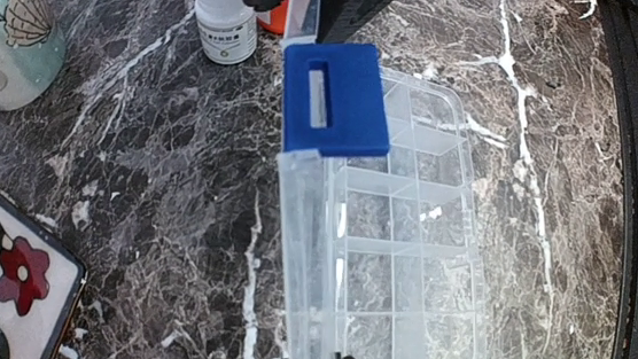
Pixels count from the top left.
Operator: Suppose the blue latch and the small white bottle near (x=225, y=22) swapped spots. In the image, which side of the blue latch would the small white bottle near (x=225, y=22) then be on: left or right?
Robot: right
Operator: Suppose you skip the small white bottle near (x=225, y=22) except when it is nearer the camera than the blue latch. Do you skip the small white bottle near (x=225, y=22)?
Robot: yes
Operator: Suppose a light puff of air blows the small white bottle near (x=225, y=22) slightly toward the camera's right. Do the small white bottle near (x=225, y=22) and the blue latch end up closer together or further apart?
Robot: closer together
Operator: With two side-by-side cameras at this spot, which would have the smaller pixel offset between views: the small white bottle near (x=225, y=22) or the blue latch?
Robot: the small white bottle
